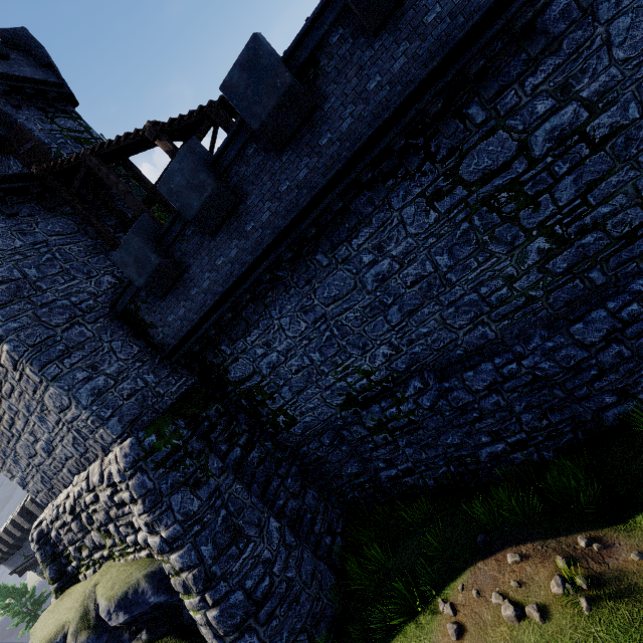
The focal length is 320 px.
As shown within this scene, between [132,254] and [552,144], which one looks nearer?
[552,144]

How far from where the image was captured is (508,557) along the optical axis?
22.1 feet

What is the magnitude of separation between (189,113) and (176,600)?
14.5 meters

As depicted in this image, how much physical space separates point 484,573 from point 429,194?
8.69 metres

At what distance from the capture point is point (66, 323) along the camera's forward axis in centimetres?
1026

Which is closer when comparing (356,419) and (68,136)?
(356,419)

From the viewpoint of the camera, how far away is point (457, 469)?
33.6 feet

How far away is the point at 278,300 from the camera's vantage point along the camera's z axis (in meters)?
10.3

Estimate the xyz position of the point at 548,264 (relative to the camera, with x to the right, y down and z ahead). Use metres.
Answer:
(5.75, -1.44, 8.16)

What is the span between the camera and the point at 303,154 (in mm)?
7914

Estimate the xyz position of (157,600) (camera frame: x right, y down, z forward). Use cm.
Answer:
(-473, 803, 926)

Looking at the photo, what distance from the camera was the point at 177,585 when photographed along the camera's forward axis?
8.84 metres

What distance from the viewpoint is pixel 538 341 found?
28.8 feet

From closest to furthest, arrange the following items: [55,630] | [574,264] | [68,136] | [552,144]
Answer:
1. [552,144]
2. [574,264]
3. [55,630]
4. [68,136]

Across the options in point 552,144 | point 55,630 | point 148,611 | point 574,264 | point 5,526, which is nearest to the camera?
point 552,144

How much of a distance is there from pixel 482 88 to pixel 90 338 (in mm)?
12842

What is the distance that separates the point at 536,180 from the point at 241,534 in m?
11.9

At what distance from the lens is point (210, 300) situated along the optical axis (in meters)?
10.3

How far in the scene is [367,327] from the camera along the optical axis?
10016mm

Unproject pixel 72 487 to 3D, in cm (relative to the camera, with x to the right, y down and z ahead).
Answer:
(-935, 625, 1209)

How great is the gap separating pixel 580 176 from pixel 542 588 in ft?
28.0

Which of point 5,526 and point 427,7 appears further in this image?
point 5,526

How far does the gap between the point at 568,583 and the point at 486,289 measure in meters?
6.31
